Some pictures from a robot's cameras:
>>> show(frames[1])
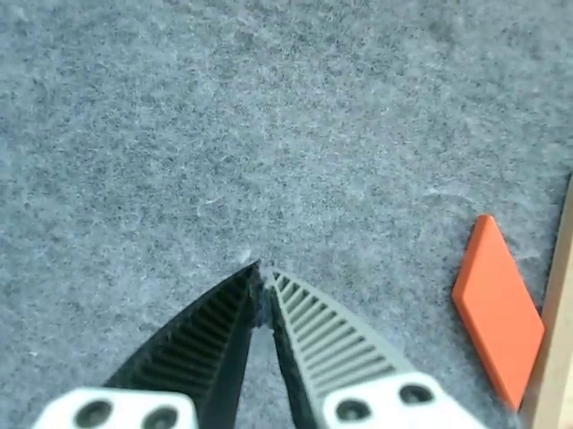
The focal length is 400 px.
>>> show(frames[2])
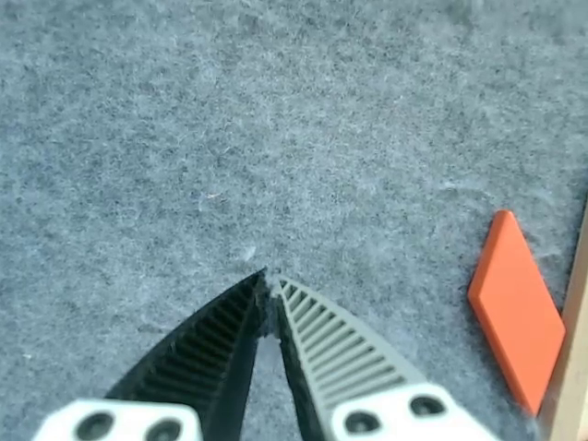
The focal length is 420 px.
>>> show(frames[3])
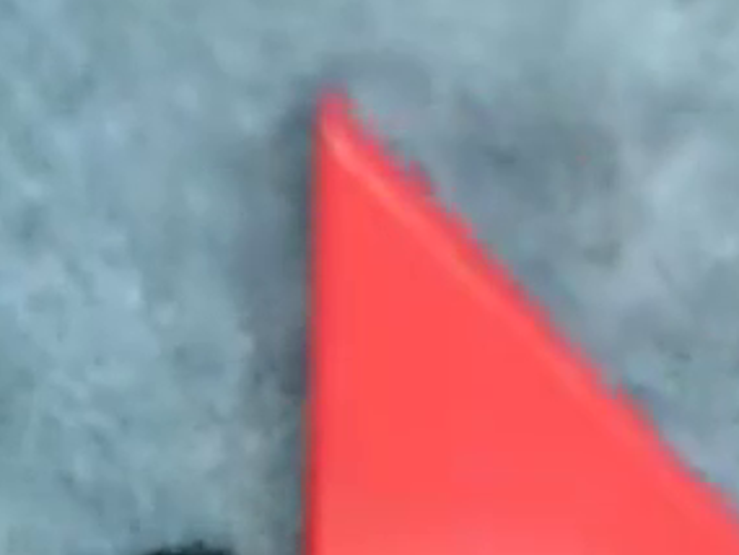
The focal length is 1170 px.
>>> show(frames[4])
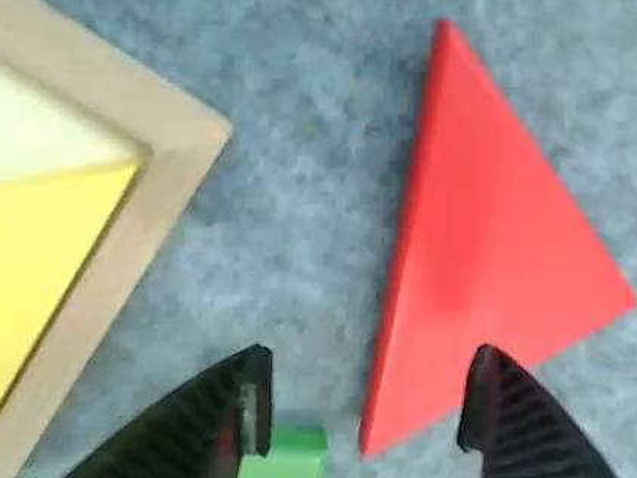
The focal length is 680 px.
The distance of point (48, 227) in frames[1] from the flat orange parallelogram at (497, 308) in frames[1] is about 17.5 cm.
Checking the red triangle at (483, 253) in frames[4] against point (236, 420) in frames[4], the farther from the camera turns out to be the red triangle at (483, 253) in frames[4].
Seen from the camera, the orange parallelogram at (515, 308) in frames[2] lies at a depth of 14.9 cm.
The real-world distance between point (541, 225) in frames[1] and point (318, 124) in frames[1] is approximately 9.8 cm.
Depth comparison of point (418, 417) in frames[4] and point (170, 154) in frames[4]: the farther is point (418, 417) in frames[4].
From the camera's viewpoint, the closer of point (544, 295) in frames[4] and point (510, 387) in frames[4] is point (510, 387) in frames[4].
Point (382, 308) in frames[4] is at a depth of 14.4 cm.
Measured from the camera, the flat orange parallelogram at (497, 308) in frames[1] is 15.2 cm away.
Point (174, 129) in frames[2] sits 15.7 cm from the camera.
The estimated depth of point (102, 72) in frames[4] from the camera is 11.8 cm.
